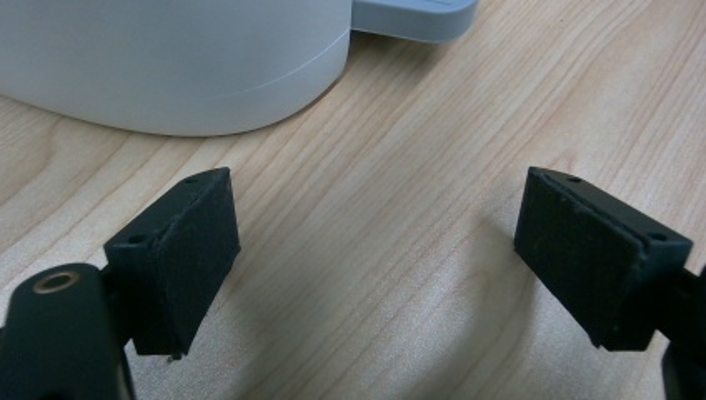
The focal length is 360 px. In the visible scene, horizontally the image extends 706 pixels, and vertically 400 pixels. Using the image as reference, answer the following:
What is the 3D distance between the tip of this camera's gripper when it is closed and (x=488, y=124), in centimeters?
4.5

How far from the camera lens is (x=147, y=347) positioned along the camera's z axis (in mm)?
66

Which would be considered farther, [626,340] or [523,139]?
[523,139]

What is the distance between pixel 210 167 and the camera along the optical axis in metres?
0.11

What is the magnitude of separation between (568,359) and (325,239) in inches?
2.72

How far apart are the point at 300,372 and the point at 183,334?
3.2 centimetres

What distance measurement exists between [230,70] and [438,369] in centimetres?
9.0

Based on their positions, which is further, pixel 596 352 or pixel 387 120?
pixel 387 120

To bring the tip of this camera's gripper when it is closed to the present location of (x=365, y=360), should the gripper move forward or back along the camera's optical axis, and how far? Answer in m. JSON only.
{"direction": "back", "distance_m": 0.023}

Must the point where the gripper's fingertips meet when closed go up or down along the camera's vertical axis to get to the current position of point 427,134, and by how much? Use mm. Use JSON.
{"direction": "up", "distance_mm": 23}

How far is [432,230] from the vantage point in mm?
103

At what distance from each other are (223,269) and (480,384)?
0.224 ft

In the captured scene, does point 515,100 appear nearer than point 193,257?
No

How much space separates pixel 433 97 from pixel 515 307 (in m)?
0.07

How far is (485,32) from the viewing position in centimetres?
13.6

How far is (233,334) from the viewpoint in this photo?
3.59 inches

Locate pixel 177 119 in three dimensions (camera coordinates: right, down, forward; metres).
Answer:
(-0.050, -0.023, 0.103)

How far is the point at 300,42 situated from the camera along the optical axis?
0.303 ft

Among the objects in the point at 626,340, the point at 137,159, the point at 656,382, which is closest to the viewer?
the point at 626,340

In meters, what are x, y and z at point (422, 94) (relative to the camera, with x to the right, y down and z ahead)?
(0.024, -0.036, 0.123)

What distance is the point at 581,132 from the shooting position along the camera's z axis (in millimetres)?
118

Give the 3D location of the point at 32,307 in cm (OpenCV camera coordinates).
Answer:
(-4.9, 1.6, 5.5)

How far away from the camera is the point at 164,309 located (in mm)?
64

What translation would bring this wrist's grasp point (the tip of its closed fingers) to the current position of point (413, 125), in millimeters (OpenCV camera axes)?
(10, -26, 6)

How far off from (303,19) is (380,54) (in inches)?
1.95

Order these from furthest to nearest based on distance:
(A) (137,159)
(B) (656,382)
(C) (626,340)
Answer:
1. (A) (137,159)
2. (B) (656,382)
3. (C) (626,340)

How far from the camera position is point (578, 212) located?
0.07 meters
